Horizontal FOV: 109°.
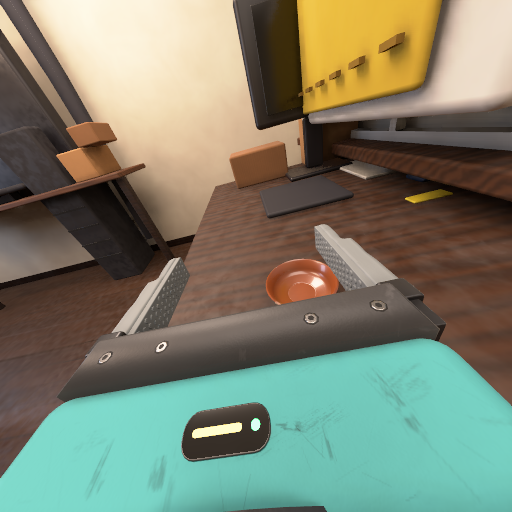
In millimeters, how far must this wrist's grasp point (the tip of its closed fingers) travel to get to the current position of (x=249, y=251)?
299

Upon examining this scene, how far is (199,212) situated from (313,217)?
1.871 m

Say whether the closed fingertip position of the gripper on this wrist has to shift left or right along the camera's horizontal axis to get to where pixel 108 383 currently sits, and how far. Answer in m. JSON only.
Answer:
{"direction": "left", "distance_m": 0.038}

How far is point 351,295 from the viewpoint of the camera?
6.2cm

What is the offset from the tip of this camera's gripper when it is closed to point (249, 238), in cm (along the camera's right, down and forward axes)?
(-1.2, -4.5, 35.1)

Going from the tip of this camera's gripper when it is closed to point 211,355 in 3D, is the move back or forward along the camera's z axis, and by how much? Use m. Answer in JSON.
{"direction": "back", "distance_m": 0.098}

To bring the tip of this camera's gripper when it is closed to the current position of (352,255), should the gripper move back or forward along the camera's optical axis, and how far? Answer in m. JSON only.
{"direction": "back", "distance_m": 0.053}

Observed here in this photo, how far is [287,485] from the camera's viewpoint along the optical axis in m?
0.030

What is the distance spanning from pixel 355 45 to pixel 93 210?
200.4 cm

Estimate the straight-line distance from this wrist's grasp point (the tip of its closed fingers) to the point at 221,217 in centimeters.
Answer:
55.9

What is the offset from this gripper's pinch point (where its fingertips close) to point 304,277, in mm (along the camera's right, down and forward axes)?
(92, 41, 171)

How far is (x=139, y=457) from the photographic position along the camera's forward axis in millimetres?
38

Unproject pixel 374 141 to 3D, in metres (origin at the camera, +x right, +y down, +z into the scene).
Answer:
(0.451, -0.436, 0.695)

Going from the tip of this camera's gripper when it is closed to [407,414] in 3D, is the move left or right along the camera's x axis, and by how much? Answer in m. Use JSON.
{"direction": "right", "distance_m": 0.035}

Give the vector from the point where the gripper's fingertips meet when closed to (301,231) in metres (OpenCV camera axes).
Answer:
(0.123, -0.060, 0.317)

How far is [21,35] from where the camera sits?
119.8 cm

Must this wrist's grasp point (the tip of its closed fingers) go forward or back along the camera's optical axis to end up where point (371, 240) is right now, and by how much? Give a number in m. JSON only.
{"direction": "forward", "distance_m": 0.225}

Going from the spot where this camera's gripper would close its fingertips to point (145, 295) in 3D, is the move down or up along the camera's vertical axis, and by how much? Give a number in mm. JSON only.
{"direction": "down", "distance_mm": 28}

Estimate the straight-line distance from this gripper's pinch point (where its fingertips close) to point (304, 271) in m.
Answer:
0.201

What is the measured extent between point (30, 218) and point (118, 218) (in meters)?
1.157
